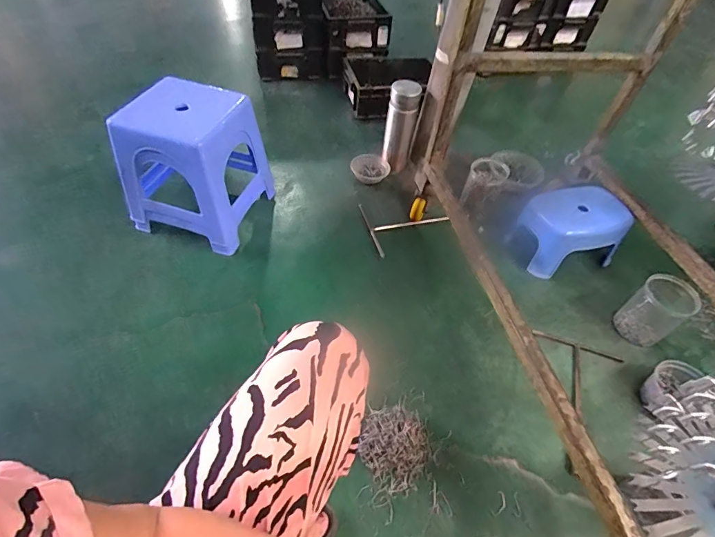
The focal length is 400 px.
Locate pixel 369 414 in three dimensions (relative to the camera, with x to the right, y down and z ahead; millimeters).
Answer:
(22, 263, 724)

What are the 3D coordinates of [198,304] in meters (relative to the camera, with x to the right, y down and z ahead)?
(-0.357, 0.080, 0.903)

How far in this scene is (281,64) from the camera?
62.97 inches

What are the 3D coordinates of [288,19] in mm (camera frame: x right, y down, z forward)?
(-260, -932, 1508)

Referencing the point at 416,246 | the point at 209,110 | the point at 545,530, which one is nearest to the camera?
the point at 545,530

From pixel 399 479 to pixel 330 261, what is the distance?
508 mm

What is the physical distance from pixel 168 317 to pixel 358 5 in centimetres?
150.6

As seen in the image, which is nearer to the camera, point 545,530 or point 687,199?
point 545,530

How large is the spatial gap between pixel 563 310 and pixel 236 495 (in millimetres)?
862

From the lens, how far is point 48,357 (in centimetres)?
78.4

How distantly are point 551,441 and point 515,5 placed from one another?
164.9 centimetres

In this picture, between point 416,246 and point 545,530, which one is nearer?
point 545,530

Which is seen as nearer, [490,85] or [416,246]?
[416,246]

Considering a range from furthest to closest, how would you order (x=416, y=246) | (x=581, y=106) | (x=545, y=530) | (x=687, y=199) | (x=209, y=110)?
(x=581, y=106)
(x=687, y=199)
(x=416, y=246)
(x=209, y=110)
(x=545, y=530)

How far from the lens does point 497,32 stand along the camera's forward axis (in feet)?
5.523

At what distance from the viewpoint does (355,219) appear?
3.600ft

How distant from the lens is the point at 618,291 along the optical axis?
1.026 m

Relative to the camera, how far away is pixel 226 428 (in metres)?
0.401

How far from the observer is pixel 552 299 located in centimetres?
99.9

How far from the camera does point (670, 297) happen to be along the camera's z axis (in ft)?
2.749

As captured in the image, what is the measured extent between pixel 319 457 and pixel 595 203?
3.067ft

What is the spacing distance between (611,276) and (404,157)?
0.667m

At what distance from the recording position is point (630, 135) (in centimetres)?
153.7
